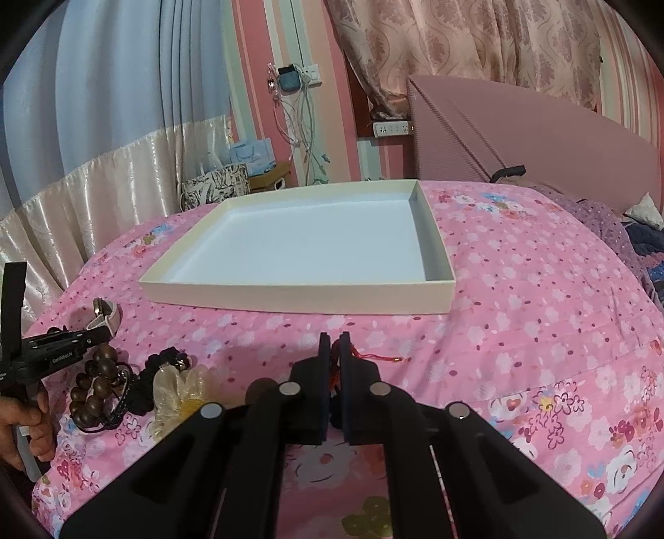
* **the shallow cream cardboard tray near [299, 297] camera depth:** 20 centimetres
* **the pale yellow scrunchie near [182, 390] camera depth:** 12 centimetres
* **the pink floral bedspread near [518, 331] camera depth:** 15 centimetres
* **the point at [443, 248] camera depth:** 20 centimetres
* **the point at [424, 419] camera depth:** 6 centimetres
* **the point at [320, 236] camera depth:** 32 centimetres
